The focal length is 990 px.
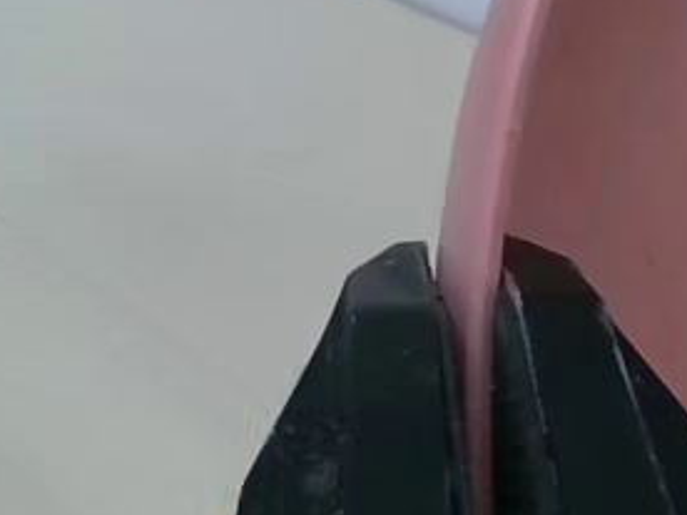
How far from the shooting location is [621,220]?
11.9 centimetres

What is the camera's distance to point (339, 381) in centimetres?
7.3

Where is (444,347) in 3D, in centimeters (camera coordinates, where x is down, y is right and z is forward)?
(0.7, 0.8, 7.4)

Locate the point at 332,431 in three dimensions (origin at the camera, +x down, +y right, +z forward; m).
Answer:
(0.012, -0.001, 0.070)

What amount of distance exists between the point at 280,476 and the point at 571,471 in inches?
0.76

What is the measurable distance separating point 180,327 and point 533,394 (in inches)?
15.07

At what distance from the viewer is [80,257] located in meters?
0.47

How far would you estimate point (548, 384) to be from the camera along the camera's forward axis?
0.232 ft

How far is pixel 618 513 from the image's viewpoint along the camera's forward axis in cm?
6.4

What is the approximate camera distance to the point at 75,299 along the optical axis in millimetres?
453

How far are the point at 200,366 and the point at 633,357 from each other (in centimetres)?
36.5

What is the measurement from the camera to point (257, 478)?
2.67 inches

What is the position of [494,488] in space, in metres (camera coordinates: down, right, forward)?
(0.017, 0.011, 0.076)

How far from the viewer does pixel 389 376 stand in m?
0.07

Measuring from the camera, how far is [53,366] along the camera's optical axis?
1.384ft
